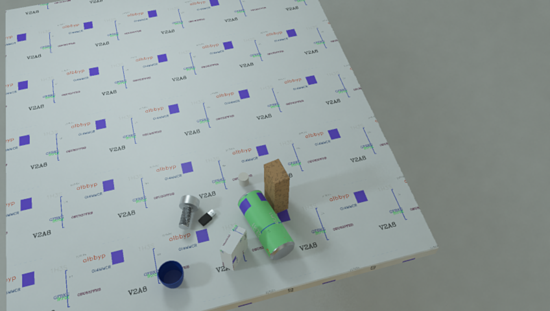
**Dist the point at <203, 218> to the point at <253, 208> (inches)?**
4.2

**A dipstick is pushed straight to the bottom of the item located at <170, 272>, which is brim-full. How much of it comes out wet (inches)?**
1.2

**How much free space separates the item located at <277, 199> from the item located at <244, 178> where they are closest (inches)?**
1.7

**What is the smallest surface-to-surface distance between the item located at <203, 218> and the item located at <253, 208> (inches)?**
1.8

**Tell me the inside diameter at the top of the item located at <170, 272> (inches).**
1.7

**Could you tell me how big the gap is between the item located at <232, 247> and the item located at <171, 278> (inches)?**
2.8

